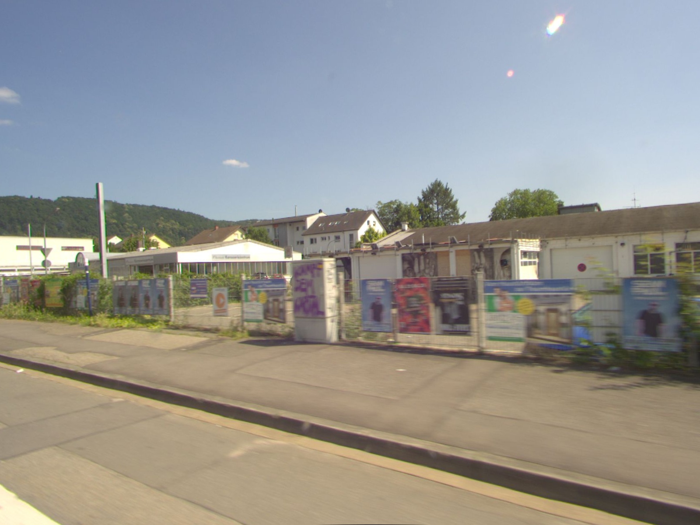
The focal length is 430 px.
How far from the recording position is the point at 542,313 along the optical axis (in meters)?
5.71

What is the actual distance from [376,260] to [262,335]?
71.9 ft

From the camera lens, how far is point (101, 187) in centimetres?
2496

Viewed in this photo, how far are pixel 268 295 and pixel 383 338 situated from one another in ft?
8.43

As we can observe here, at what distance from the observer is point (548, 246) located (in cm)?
3013

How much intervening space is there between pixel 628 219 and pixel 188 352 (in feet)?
110

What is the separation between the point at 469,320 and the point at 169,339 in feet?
19.3

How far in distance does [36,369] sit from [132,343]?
1542mm

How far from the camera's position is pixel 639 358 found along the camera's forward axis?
523 cm

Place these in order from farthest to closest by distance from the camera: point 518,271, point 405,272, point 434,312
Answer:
point 405,272
point 518,271
point 434,312

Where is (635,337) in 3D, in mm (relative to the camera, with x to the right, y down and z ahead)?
(3524, 889, 5115)

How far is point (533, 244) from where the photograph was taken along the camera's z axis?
91.1ft

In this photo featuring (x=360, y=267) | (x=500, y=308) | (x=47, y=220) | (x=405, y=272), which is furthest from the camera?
(x=47, y=220)

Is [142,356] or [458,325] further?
[142,356]

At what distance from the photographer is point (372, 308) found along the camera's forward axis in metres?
7.23

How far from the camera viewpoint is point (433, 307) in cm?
656

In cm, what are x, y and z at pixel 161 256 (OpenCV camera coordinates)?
(-2171, -61, 5081)

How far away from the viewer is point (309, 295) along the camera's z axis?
24.8 ft

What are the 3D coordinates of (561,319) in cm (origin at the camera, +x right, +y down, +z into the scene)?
(281, 72, 558)

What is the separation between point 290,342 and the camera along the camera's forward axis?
307 inches

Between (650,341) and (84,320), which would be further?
(84,320)

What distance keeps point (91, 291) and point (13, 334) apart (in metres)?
2.22

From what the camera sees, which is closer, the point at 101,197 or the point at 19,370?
the point at 19,370
